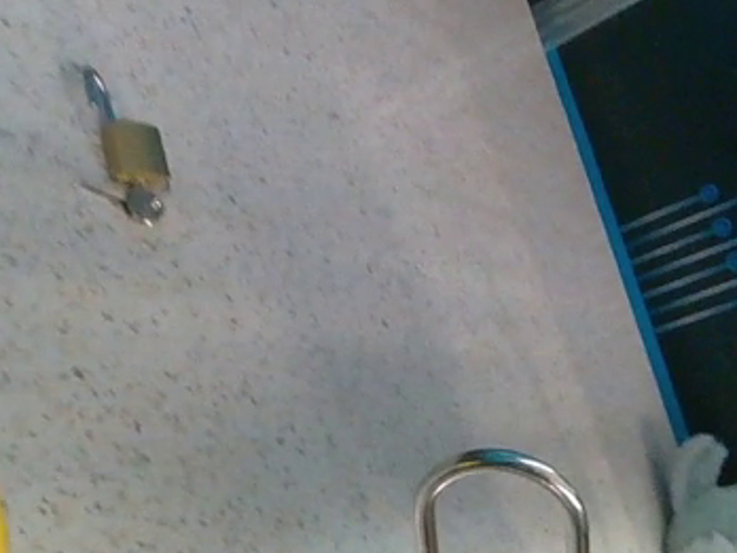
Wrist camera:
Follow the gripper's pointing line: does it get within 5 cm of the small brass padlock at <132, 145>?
No.
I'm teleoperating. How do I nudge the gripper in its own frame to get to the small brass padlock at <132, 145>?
11.5 cm left, then 5.4 cm down, then 24.6 cm forward.
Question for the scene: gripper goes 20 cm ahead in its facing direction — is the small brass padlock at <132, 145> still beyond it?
Yes.
